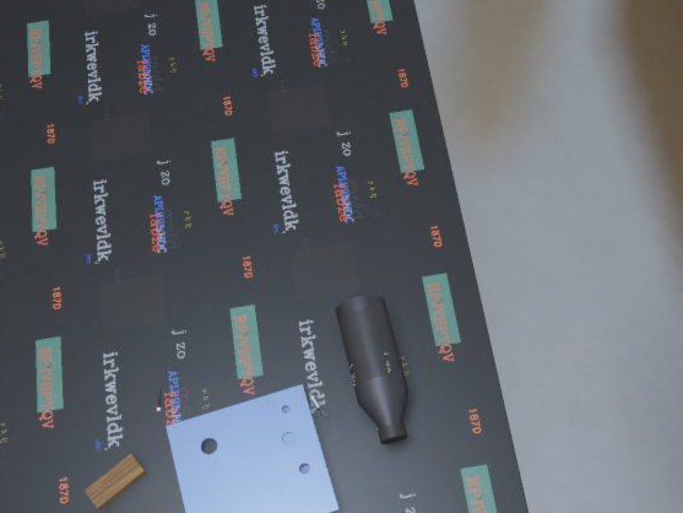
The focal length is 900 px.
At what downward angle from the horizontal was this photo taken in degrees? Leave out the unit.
66
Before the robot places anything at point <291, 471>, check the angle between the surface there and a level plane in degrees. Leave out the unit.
0
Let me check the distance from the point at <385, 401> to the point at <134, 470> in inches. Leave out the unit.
11.1
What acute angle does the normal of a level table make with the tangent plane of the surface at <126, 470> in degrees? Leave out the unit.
90
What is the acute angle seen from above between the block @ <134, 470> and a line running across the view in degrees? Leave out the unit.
40
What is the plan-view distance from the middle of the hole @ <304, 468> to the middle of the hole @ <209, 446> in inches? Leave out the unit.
4.2
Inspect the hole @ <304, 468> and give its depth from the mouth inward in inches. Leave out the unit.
0.6
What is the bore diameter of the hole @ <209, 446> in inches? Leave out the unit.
0.7
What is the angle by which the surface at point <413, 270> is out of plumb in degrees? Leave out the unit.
90
